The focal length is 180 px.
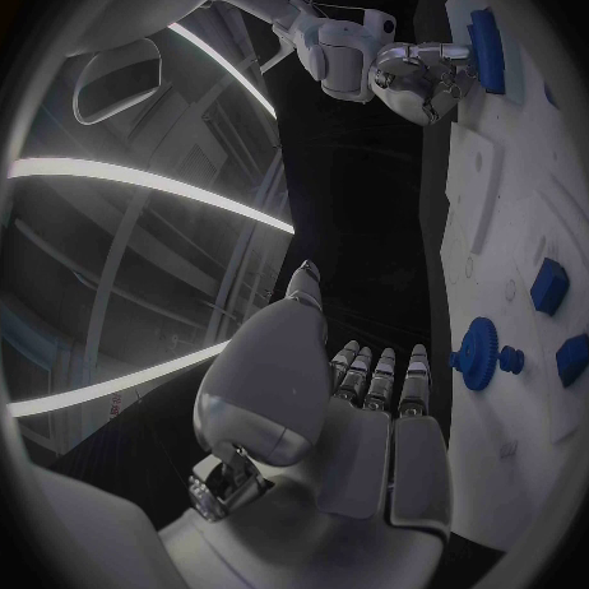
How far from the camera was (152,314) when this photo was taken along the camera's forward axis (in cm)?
166.5

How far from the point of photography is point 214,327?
212.5 centimetres

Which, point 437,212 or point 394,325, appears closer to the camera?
point 437,212

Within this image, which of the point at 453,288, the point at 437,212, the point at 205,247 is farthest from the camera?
the point at 205,247

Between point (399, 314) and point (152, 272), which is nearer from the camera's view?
point (399, 314)

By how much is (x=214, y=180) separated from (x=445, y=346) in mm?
2532

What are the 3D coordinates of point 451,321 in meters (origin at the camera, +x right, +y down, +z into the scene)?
(0.240, 0.034, 0.195)

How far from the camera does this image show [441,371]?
207 millimetres

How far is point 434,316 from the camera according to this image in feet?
0.94

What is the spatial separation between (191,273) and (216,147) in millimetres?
1376

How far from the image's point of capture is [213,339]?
6.926ft

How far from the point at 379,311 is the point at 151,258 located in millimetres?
2281

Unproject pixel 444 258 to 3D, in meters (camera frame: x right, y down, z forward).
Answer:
(0.283, -0.055, 0.248)

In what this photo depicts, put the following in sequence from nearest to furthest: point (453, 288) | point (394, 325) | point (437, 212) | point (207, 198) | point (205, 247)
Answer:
point (453, 288) < point (437, 212) < point (394, 325) < point (207, 198) < point (205, 247)

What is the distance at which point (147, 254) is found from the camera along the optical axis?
1.49 m

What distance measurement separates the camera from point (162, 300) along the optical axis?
1.73 metres

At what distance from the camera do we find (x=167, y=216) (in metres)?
1.59

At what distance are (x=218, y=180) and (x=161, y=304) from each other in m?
1.48

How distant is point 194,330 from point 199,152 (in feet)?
6.10

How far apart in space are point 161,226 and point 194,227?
1.370 feet

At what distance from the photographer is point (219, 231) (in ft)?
7.03

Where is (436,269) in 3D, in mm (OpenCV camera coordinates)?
(311, -43, 298)

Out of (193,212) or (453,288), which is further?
(193,212)
